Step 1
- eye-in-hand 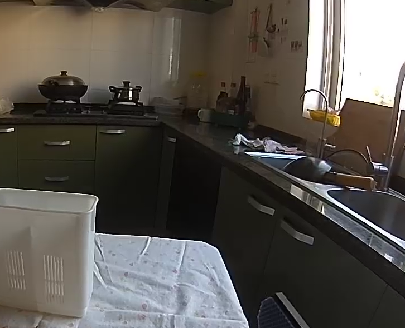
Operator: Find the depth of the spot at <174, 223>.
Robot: The distance between the camera and the spot at <174, 223> comes out to 5.9 feet.
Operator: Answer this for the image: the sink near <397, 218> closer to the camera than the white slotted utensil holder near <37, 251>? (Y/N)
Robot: N
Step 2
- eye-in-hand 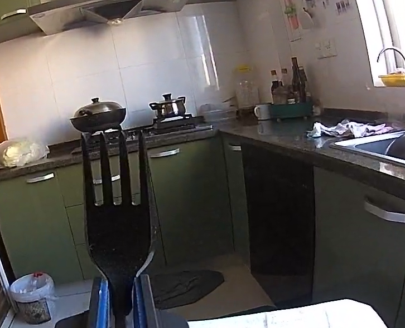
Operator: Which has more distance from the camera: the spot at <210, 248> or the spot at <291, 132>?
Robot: Comparing the spot at <210, 248> and the spot at <291, 132>, the more distant object is the spot at <210, 248>.
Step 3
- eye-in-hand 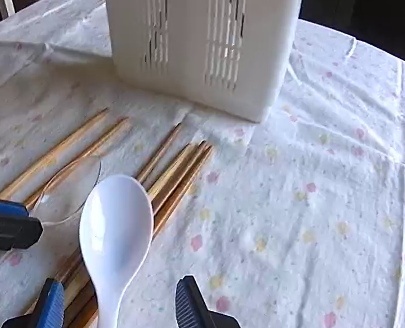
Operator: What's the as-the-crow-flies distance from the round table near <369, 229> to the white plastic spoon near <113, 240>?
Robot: Measured in 3D, the distance from the round table near <369, 229> to the white plastic spoon near <113, 240> is 0.5 feet.
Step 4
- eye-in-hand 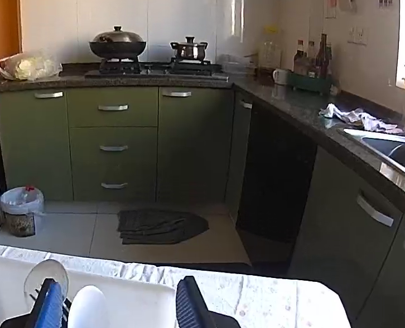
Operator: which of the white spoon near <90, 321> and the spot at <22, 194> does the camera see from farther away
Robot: Of the white spoon near <90, 321> and the spot at <22, 194>, the one farther from the camera is the spot at <22, 194>.
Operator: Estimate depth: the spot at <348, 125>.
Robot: The distance from the camera to the spot at <348, 125> is 3.5 feet.
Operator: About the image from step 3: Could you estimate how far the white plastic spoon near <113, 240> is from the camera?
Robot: The white plastic spoon near <113, 240> sits 0.5 feet from the camera.
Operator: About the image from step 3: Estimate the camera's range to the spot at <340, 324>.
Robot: Relative to the camera, the spot at <340, 324> sits at a depth of 0.5 feet.
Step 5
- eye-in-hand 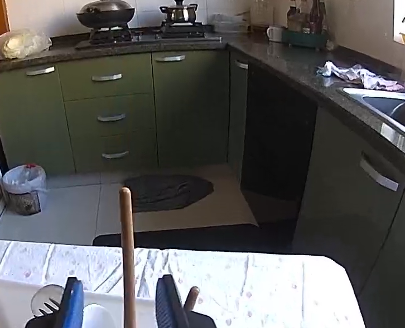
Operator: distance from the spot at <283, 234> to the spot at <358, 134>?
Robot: The spot at <283, 234> and the spot at <358, 134> sit about 2.0 feet from each other.
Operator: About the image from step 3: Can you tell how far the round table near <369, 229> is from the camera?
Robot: The z-distance from the camera to the round table near <369, 229> is 0.7 feet.
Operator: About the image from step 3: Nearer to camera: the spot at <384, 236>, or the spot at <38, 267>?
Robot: Depth-wise, of the spot at <384, 236> and the spot at <38, 267>, the nearer is the spot at <38, 267>.
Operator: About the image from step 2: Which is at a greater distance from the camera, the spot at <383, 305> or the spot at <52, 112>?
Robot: Comparing how far the spot at <383, 305> and the spot at <52, 112> are from the camera, the farther is the spot at <52, 112>.
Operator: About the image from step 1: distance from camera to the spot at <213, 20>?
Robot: The estimated depth of the spot at <213, 20> from the camera is 8.3 feet.
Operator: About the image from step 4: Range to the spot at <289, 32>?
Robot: Measured from the camera, the spot at <289, 32> is 6.9 feet away.
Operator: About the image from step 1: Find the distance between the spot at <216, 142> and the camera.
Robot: The image puts the spot at <216, 142> at a depth of 4.8 feet.
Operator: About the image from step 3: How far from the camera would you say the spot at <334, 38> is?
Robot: The camera sees the spot at <334, 38> at a depth of 1.4 feet.
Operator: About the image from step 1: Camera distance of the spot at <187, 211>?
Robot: Measured from the camera, the spot at <187, 211> is 5.3 feet away.
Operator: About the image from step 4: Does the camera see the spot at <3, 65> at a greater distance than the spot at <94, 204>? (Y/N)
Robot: N
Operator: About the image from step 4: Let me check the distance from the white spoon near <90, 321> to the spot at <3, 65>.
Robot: The distance separating the white spoon near <90, 321> and the spot at <3, 65> is roughly 6.0 feet.
